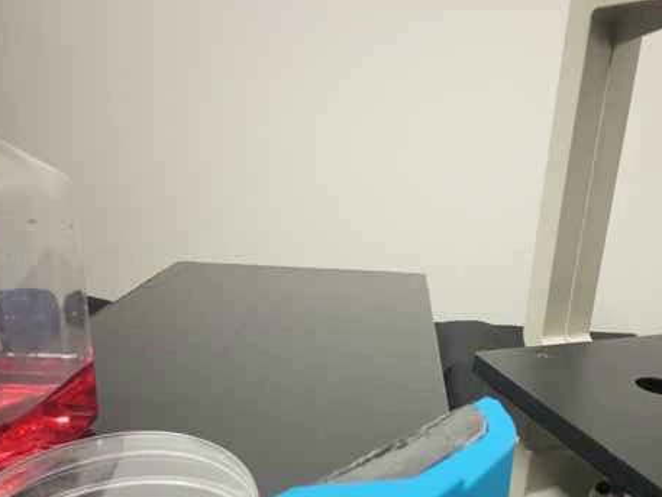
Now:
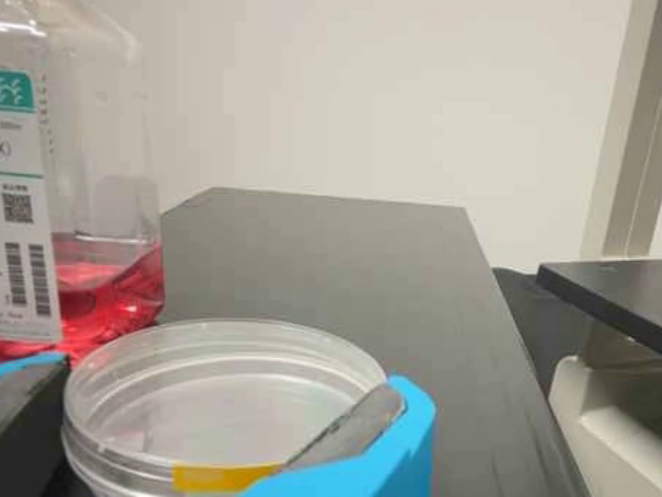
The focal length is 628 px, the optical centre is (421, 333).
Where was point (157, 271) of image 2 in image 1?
[90, 383]
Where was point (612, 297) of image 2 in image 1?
[537, 392]
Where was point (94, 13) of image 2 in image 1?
[21, 154]
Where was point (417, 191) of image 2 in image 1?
[392, 246]
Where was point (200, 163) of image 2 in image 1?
[178, 223]
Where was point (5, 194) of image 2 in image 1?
out of view
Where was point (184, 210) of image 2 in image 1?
[145, 291]
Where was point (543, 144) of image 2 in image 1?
[513, 199]
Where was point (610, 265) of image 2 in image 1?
[545, 351]
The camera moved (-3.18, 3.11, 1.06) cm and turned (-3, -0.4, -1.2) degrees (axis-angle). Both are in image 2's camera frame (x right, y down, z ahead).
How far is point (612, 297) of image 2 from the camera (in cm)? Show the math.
Match in image 1: (537, 392)
Lens distortion: small
Corrected for the turn = (537, 392) rotated by (3, 0.4, 1.2) degrees = (540, 361)
Parallax in x = 540 - 612 = -72 px
Pixels from centre = 540 - 421 = 119 px
Depth = (focal length * move right - pixels from centre * move ahead) / parallax = (628 * (-3.18) - 119 * 1.06) / (-72) = (-1997.04 - 126.14) / (-72) = -2123.18 / (-72) = 29.5 cm
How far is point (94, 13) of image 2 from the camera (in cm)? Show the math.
Match in image 1: (21, 154)
Lens distortion: too large to triangulate
Depth by eye ≈ 23.1 cm
